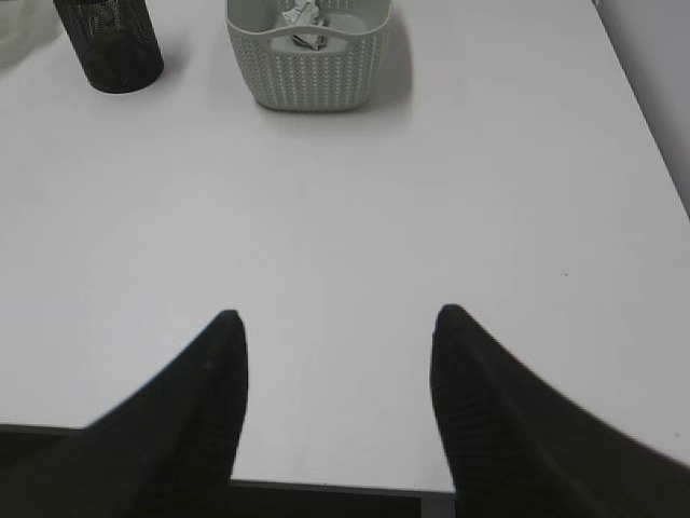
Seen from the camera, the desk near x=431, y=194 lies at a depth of 45 cm.
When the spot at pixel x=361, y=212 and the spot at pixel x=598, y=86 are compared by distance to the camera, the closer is the spot at pixel x=361, y=212.
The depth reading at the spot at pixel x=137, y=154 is 48 cm.
